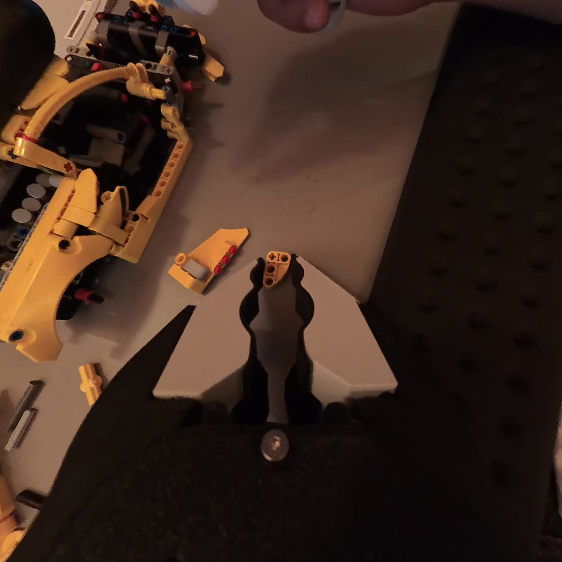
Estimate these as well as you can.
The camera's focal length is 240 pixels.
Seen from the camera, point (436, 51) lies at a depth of 18 cm.
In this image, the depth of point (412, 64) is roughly 18 cm.
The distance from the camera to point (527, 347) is 12 cm.
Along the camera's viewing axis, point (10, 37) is 10 cm out.
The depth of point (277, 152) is 17 cm.
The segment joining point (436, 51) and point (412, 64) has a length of 2 cm.
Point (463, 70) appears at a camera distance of 16 cm.
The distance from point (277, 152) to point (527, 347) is 19 cm.
